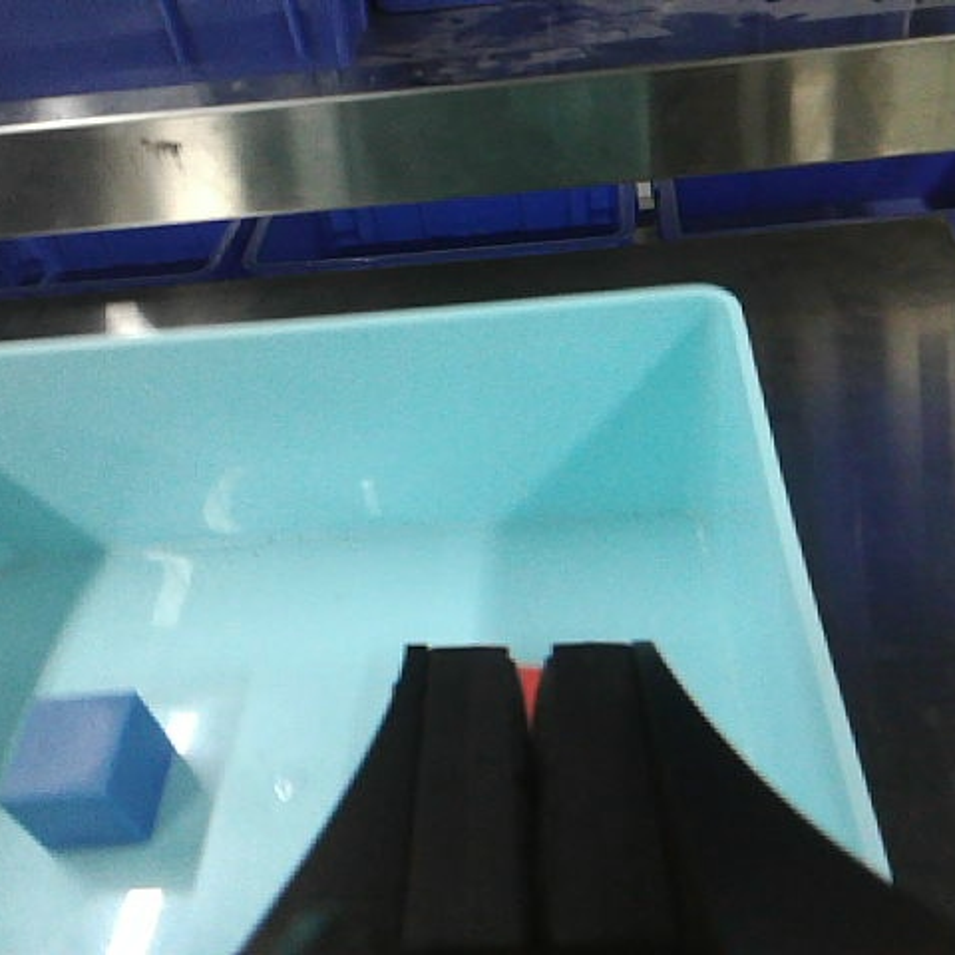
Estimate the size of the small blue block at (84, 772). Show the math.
True span ~ 4.5 cm
Edges: (79, 696), (89, 845)
Apparent span = sqrt((89 - 79)**2 + (845 - 696)**2) = 149 px
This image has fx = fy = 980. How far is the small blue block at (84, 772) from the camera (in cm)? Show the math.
Depth = focal length * true span / apparent span = 980 * 4.5 / 149 = 29.6 cm
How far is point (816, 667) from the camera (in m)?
0.219
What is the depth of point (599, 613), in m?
0.355
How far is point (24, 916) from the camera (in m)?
0.299
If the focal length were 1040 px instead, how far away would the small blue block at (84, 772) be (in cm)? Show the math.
Depth = focal length * true span / apparent span = 1040 * 4.5 / 149 = 31.4 cm
